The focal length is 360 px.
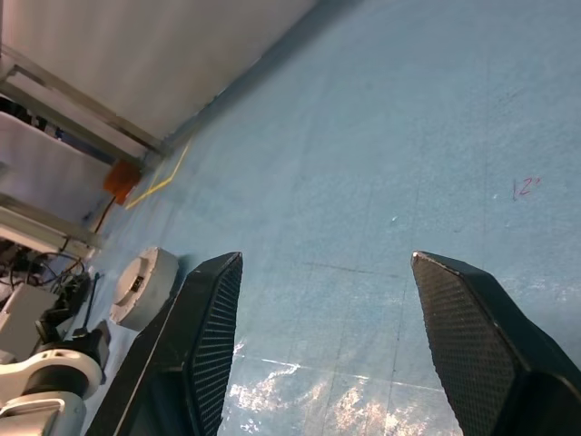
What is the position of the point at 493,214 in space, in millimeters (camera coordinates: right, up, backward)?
(112, 2, -191)

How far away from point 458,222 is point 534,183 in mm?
42

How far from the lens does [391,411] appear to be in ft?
0.588

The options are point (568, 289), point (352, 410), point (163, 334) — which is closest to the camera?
point (163, 334)

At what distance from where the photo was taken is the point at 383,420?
180 mm

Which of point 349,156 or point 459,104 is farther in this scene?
point 349,156

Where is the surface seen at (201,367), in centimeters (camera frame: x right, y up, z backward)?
(-1.6, -2.8, -6.6)

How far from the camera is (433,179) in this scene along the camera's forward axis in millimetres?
234

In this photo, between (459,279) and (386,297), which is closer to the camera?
(459,279)

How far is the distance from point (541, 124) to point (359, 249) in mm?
130

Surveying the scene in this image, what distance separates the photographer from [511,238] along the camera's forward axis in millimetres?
177

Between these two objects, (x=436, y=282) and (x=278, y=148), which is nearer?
(x=436, y=282)

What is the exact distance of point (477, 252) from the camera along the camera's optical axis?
188 millimetres

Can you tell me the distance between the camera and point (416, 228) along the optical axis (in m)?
0.225

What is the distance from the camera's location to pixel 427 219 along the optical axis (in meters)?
0.222

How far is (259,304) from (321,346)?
0.093 meters

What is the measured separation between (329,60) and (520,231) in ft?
1.167

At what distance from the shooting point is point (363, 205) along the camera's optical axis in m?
0.273

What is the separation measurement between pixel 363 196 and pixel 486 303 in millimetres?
212

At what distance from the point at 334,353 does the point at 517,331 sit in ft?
0.573

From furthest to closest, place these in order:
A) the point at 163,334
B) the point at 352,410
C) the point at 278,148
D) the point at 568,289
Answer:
the point at 278,148
the point at 352,410
the point at 568,289
the point at 163,334

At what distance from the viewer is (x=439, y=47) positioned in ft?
0.966

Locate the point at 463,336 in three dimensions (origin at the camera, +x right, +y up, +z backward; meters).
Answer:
(0.038, -0.025, -0.075)
